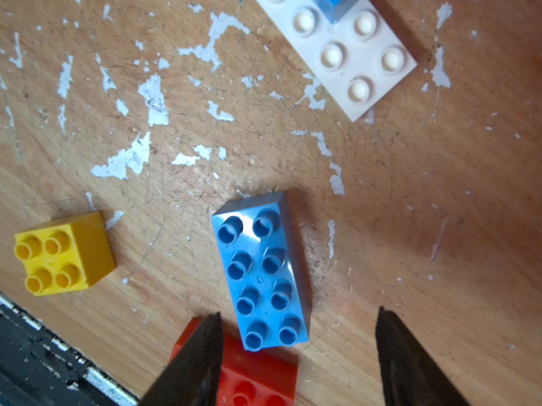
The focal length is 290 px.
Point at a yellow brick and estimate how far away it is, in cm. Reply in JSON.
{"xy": [65, 252], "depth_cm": 14.0}
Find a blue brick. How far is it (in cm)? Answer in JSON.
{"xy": [265, 274], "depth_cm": 12.8}
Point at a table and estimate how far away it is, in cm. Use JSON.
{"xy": [519, 182], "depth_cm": 13.3}
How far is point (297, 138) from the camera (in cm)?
14.0
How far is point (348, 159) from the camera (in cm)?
13.9
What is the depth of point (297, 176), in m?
0.143
